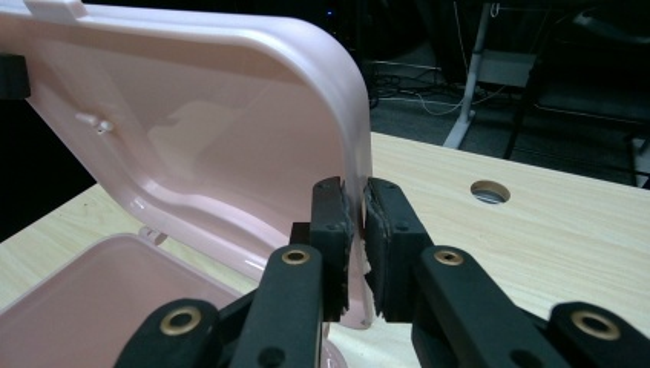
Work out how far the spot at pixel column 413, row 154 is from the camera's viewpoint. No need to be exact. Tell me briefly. Close to 530 mm.
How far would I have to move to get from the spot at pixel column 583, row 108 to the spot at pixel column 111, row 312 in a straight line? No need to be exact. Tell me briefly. Roughly 1290 mm.
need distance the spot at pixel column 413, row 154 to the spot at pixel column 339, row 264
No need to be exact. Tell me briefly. That's roughly 481 mm.
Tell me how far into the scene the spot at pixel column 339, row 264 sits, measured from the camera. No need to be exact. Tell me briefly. I'd estimate 74 mm.
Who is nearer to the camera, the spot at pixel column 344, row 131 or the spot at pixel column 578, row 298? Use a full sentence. The spot at pixel column 344, row 131 is nearer the lens.
